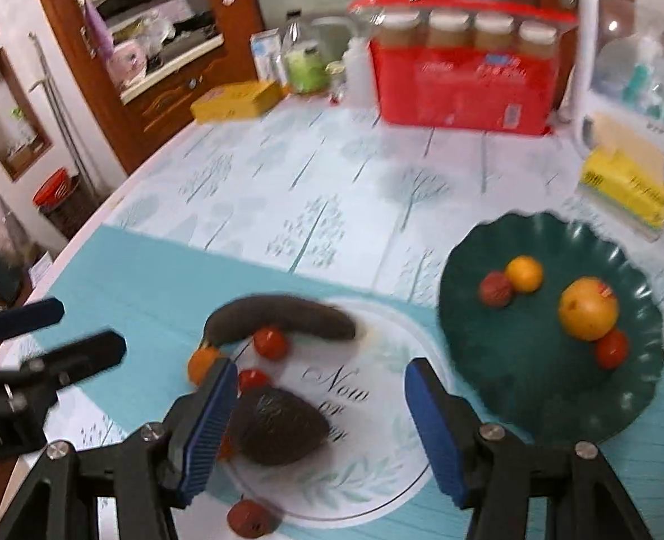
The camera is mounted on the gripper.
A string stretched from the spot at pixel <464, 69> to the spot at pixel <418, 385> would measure 0.457 metres.
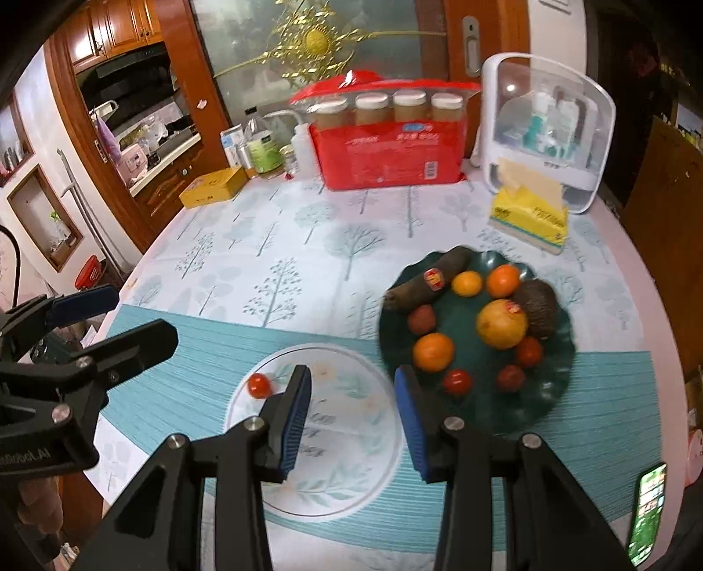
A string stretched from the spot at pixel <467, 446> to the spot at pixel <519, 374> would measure 0.210 metres.
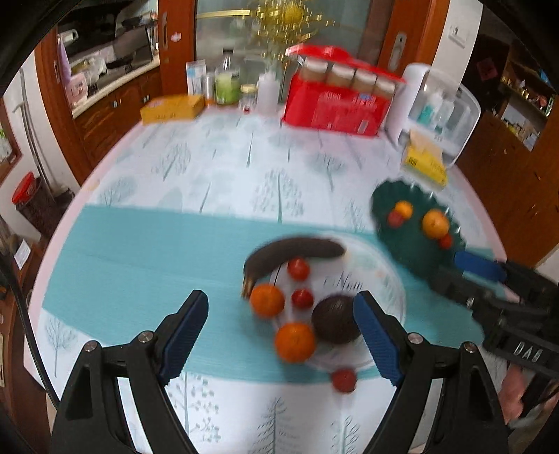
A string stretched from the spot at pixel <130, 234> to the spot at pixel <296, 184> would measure 0.298 metres.
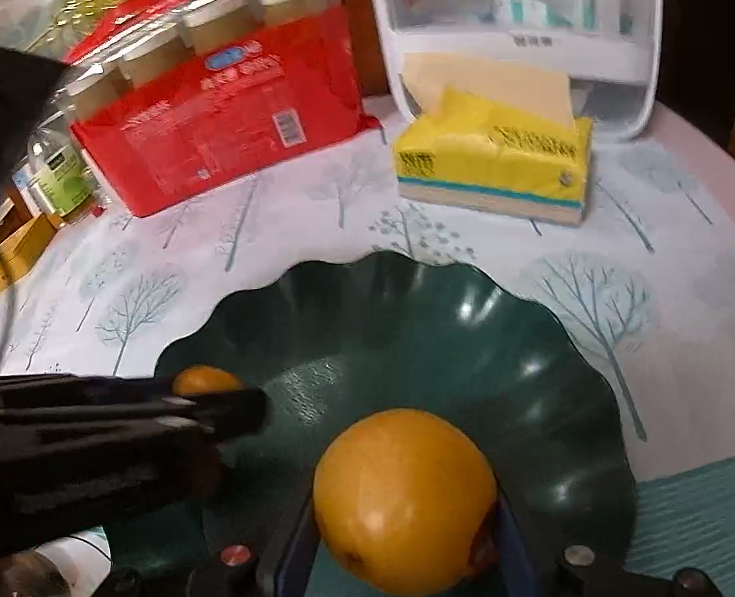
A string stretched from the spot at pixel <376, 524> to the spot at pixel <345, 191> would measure 0.286 metres.
